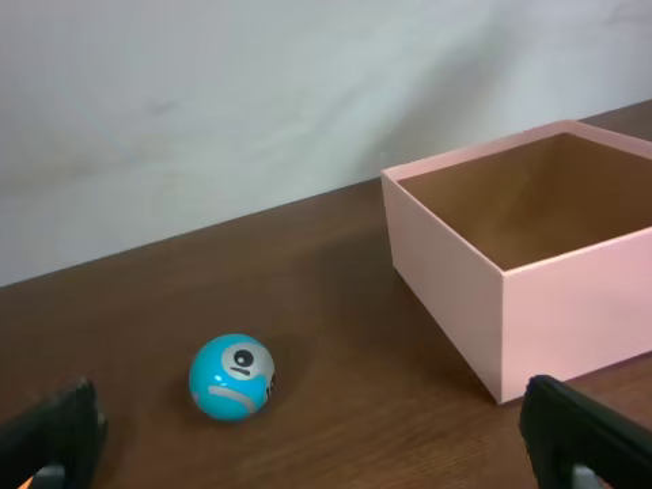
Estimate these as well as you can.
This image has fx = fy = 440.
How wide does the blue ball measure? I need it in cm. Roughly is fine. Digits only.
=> 6
